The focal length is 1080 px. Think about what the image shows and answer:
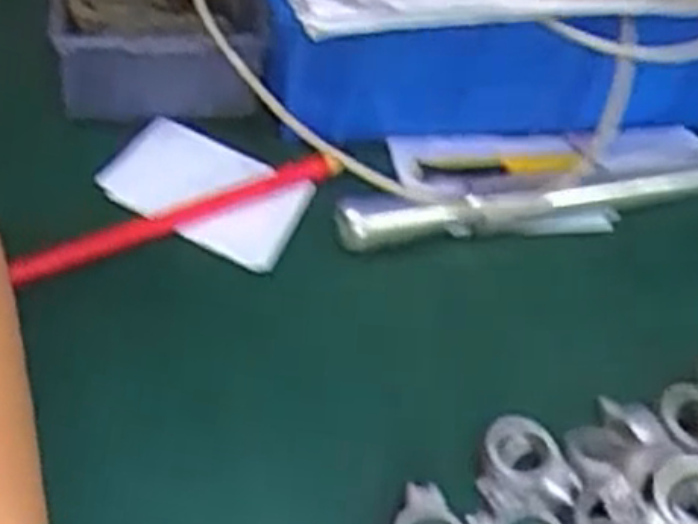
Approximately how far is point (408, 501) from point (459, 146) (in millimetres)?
204

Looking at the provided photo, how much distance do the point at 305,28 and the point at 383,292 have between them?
116 mm

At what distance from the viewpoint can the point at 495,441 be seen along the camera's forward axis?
1.341 ft

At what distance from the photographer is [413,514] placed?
1.291 feet

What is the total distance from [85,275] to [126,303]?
0.021m

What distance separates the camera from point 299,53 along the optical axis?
17.64 inches

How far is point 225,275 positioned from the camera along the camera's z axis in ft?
1.507

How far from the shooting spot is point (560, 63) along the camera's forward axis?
1.505ft

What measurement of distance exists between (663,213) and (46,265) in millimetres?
277

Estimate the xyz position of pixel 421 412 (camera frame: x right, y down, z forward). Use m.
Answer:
(0.027, 0.058, 0.422)

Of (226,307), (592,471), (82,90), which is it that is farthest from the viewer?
(82,90)

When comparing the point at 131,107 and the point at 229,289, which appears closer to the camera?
the point at 229,289

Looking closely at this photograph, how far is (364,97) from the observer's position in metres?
0.479

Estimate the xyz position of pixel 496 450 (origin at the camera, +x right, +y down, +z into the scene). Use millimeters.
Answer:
(54, 70, 409)

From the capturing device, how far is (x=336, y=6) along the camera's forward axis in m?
0.404

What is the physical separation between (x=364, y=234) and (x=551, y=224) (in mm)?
89

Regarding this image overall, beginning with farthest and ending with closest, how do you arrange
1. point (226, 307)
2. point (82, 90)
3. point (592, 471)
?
point (82, 90), point (226, 307), point (592, 471)

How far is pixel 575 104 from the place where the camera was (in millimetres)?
495

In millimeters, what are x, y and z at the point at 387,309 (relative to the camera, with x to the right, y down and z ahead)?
(16, 19, 449)

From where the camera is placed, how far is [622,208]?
505 mm

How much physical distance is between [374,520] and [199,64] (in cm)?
20.8

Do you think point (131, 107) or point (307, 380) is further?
point (131, 107)
